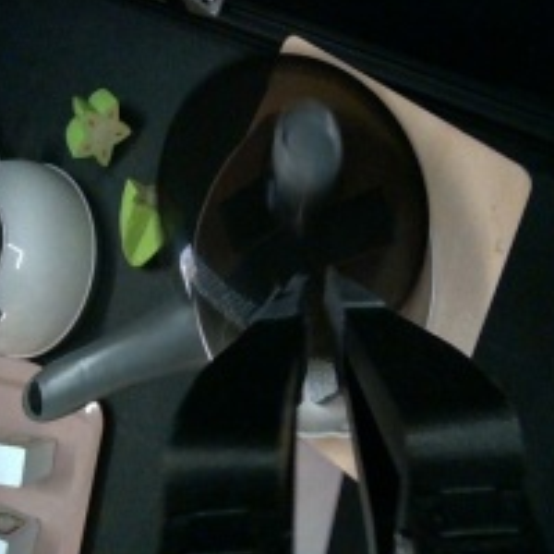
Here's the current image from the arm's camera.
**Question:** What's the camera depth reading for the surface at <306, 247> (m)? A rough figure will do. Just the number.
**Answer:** 0.20

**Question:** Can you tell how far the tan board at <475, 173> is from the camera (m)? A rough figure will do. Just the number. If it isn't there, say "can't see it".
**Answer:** 0.23

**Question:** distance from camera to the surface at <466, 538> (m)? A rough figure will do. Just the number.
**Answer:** 0.07

